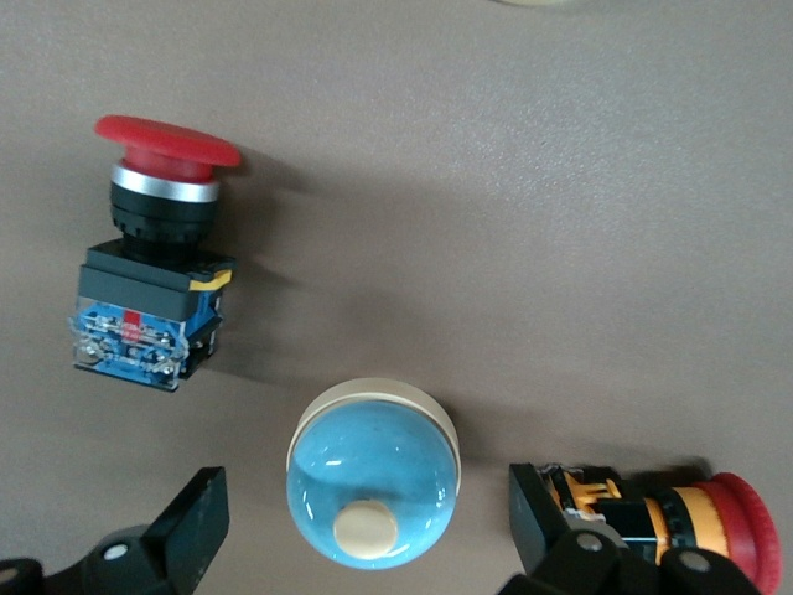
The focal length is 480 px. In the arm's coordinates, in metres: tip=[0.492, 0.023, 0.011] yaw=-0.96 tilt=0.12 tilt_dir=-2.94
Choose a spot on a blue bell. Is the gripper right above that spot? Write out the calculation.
Blue bell: at (373, 469)
Spot straight below the gripper: (367, 474)
Error right in the picture ≈ 0.003 m
Error up in the picture ≈ 0.010 m
Picture right, in the arm's axes = (cos(yaw), sin(yaw)) = (cos(-0.96), sin(-0.96)) = (0.574, -0.819)
Picture up, in the arm's axes = (-sin(yaw), cos(yaw)) = (0.819, 0.574)
Move = error right · picture right + error up · picture up = 0.003 · (0.574, -0.819) + 0.010 · (0.819, 0.574) = (0.010, 0.003) m
Goal = tip + move = (0.492, 0.023) + (0.010, 0.003) = (0.502, 0.026) m
Distance to move = √(0.010² + 0.003²) = 0.010 m
Lined up (within 0.02 m)? 0.010 < 0.02, so yes
